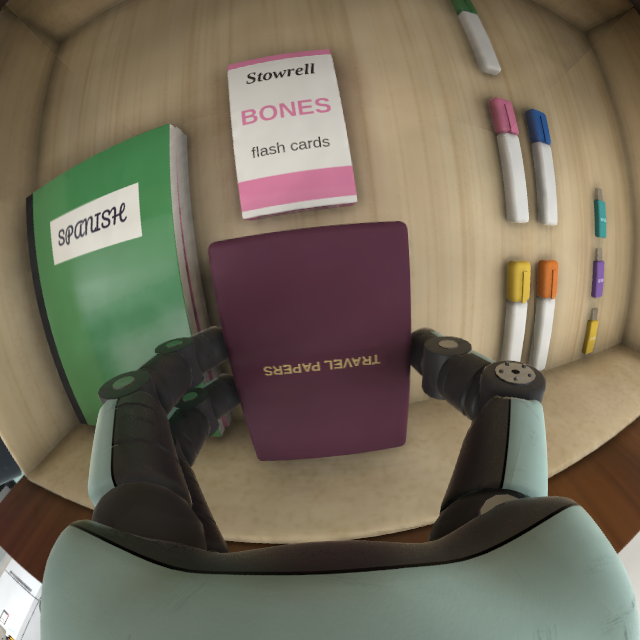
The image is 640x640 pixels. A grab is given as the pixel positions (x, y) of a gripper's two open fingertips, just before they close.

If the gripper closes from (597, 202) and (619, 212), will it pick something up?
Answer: No

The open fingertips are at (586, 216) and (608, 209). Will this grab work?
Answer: Yes

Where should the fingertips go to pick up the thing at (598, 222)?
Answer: [[585, 204], [609, 224]]

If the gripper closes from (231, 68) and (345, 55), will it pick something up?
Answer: No

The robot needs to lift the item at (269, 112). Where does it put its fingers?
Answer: [[228, 142], [351, 123]]

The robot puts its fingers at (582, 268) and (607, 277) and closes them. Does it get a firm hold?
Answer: Yes

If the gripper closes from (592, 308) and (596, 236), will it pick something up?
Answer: No

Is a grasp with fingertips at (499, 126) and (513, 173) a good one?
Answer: No

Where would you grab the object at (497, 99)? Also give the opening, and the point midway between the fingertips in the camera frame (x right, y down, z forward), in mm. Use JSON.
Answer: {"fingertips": [[490, 155], [524, 162]], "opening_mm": 41, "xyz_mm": [161, -138, 166]}

